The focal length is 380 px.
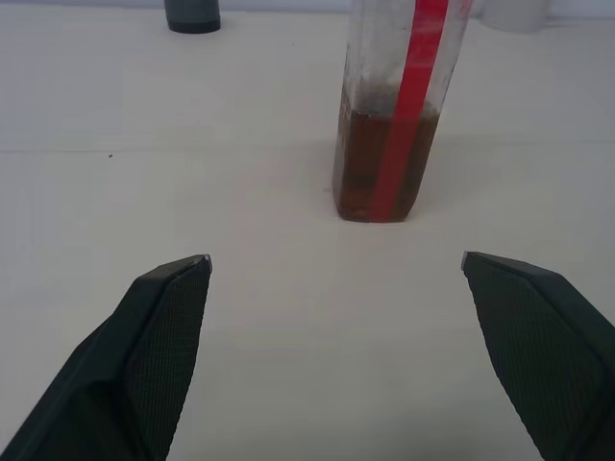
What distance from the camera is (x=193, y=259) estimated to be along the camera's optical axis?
0.095 metres

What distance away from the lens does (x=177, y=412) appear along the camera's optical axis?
0.075 meters

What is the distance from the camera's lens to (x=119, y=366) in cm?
5.8

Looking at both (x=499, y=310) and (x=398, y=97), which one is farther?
(x=398, y=97)

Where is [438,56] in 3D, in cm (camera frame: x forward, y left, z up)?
(15.6, -5.4, 7.3)

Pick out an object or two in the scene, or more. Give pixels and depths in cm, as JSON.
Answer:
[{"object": "reddish-brown drink", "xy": [367, 163], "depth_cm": 18.8}]

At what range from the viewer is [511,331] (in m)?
0.080

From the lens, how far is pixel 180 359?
77mm

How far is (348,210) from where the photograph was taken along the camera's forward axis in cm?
20.6

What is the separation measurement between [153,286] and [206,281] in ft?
0.082

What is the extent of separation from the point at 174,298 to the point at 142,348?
0.015 m

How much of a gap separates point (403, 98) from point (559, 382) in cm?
13.3

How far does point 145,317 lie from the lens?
0.066 m

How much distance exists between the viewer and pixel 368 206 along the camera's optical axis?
20.5cm

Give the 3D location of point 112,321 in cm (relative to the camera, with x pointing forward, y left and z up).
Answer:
(6.5, 3.4, -1.5)

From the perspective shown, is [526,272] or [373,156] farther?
[373,156]
